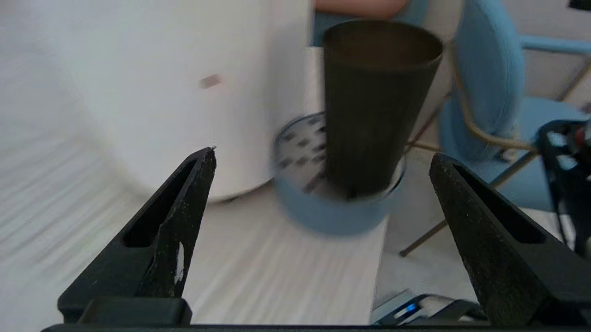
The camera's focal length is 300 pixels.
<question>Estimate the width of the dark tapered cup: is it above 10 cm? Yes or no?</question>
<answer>no</answer>
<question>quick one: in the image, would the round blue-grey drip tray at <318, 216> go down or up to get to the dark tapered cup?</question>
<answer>up</answer>
